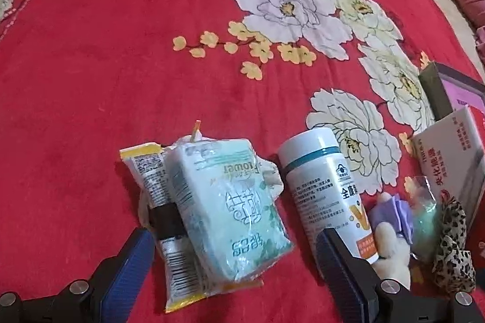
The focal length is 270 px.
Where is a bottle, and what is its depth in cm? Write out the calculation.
Location: (314, 167)
Endpoints: (298, 212), (357, 190)
Span in the image = sqrt((357 - 298)^2 + (212 - 190)^2) = 63 px
Actual span: about 4.6 cm
Distance from the camera = focal length * actual span / span in the image = 270 * 4.6 / 63 = 19.7 cm
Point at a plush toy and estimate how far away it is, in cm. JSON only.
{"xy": [393, 248], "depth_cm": 16.9}
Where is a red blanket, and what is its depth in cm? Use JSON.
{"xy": [153, 19], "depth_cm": 24.6}
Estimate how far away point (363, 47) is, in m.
0.314
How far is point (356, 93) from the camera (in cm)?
27.0
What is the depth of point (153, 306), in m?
0.151
